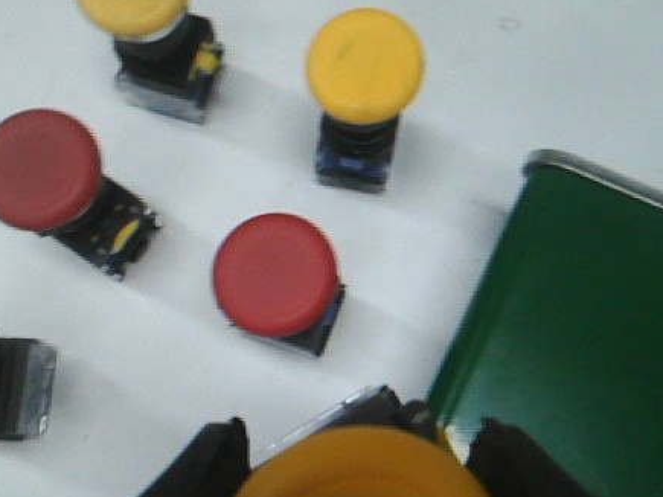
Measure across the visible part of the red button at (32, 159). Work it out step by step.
Physical size ≈ 3.8 cm
Opposite edges: (11, 116), (64, 222)
Apparent size = √((64 - 11)² + (222 - 116)²) = 119 px
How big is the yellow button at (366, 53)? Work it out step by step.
Physical size ≈ 3.8 cm
Opposite edges: (366, 8), (366, 124)
Apparent size = 124 - 8 = 116 px
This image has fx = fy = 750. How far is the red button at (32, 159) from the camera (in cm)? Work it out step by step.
Distance from the camera = focal length × physical size / apparent size = 750 × 3.8 / 119 = 23.9 cm
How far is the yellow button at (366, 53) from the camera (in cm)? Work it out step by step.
Distance from the camera = focal length × physical size / apparent size = 750 × 3.8 / 116 = 24.6 cm
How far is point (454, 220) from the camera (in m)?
0.31
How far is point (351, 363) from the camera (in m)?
0.29
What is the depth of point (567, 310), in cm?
22.9
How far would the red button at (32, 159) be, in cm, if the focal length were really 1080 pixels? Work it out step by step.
Distance from the camera = focal length × physical size / apparent size = 1080 × 3.8 / 119 = 34.5 cm
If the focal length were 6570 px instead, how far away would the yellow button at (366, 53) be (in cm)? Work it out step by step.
Distance from the camera = focal length × physical size / apparent size = 6570 × 3.8 / 116 = 215.2 cm
